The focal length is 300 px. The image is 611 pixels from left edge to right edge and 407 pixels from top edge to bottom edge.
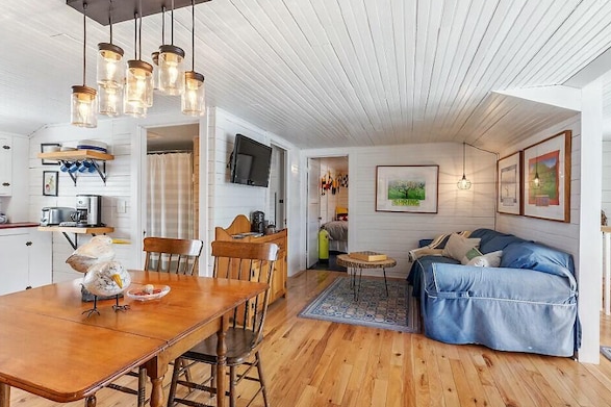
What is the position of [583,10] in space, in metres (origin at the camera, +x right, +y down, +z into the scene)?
(1.41, -0.98, 1.49)

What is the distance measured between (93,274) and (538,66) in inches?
117

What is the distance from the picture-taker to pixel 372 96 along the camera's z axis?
288 cm

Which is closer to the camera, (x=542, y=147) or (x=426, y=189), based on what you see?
(x=542, y=147)

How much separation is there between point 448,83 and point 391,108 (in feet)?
2.57

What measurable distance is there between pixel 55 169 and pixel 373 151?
471 centimetres

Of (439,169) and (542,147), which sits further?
(439,169)

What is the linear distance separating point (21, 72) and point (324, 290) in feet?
12.8

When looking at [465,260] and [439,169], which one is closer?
[465,260]

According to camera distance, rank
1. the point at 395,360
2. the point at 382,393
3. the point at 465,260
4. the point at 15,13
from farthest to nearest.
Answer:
1. the point at 465,260
2. the point at 395,360
3. the point at 382,393
4. the point at 15,13

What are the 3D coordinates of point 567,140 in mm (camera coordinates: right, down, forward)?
(2290, -554, 2572)

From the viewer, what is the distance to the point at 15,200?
416 centimetres

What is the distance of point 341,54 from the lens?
2.05 meters

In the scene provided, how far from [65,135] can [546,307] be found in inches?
222

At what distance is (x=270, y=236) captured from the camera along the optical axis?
12.3 feet

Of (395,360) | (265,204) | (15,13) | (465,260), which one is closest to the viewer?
(15,13)

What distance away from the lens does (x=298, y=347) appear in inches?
107

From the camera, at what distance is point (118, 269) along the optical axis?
4.46 ft

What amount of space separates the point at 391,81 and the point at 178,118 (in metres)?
2.32

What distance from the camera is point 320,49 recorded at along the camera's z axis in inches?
77.9

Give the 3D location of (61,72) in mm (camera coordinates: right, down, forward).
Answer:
(-1895, -1023, 2448)

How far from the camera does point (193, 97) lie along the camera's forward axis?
1.60m

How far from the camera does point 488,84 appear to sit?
2.52 meters
